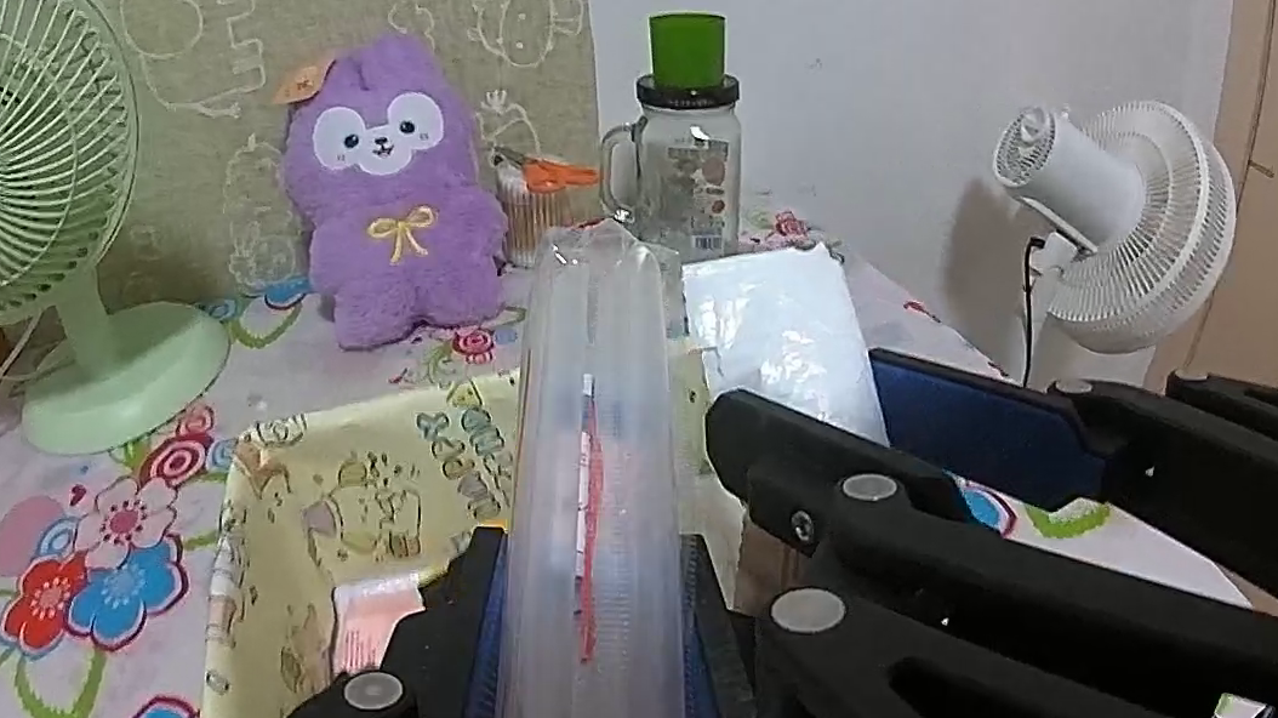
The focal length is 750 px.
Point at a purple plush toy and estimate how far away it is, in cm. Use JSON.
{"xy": [393, 201], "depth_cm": 46.9}
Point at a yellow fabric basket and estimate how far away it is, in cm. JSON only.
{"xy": [295, 565], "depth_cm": 26.5}
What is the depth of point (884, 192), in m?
0.751
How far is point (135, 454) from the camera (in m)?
0.411
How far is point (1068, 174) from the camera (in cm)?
59.6
